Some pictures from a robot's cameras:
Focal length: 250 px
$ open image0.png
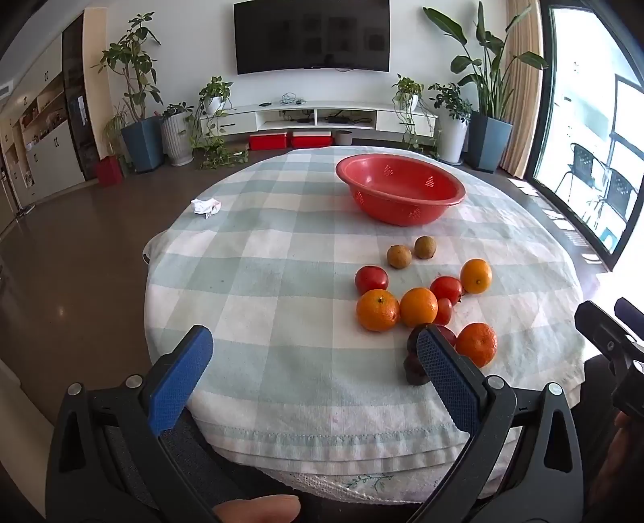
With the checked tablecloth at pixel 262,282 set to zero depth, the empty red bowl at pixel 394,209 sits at 40 mm.
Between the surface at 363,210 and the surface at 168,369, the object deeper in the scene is the surface at 363,210.
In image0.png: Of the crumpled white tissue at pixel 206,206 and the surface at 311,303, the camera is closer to the surface at 311,303.
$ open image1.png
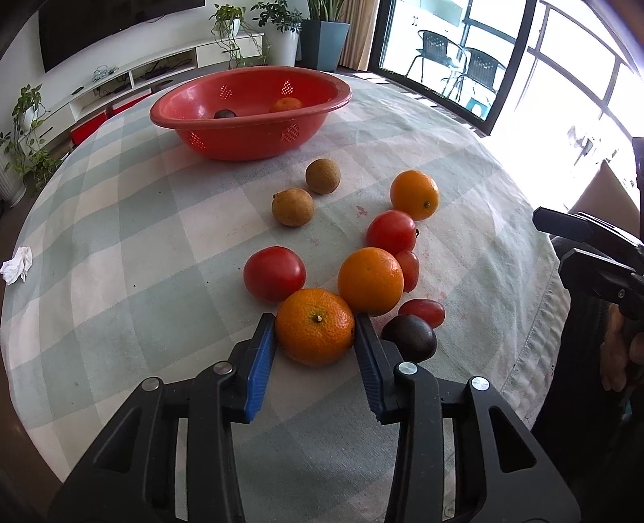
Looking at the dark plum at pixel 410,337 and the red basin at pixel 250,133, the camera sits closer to the dark plum.
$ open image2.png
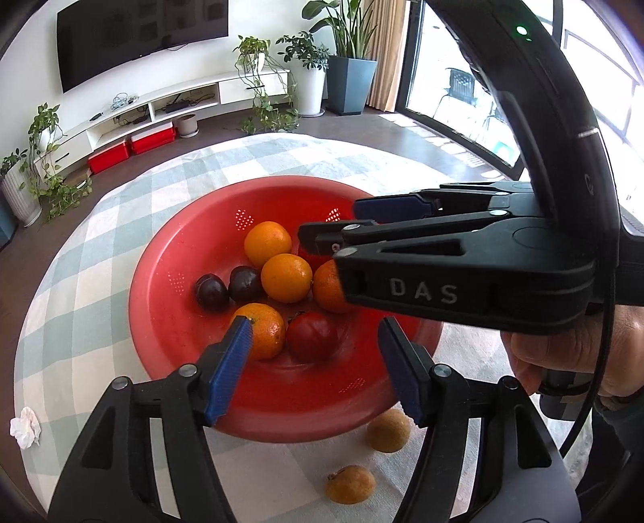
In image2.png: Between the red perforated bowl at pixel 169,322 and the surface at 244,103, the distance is 2217 mm.
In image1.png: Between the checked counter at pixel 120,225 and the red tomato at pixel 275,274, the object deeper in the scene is the checked counter.
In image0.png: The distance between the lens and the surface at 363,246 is 301 mm.
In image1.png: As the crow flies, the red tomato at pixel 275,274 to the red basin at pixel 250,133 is 111 mm.
